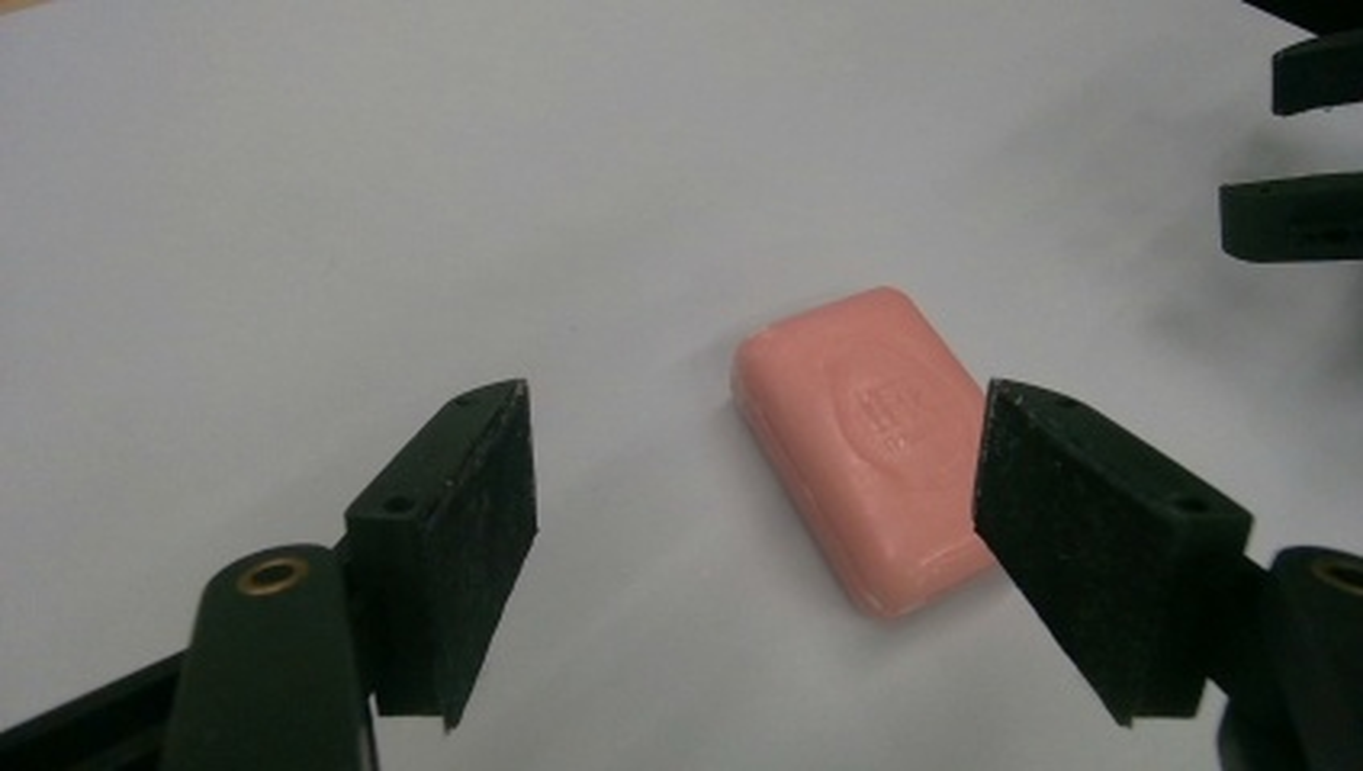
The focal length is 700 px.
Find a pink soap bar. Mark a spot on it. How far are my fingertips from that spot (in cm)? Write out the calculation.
Where the fingertips would meet: pixel (741, 432), depth ≈ 11.4 cm
Pink soap bar: pixel (859, 396), depth ≈ 17.1 cm
Forward = object depth - fingertip depth = 17.1 - 11.4 = 5.7 cm
Right of the fingertips ≈ 3.4 cm
Down from the fingertips ≈ -0.5 cm
Straight-line distance = √(forward² + right² + down²) = √(5.7² + 3.4² + (-0.5)²) = 6.7 cm
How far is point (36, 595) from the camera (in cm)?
16.2
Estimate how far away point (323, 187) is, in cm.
23.6
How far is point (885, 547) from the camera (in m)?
0.153
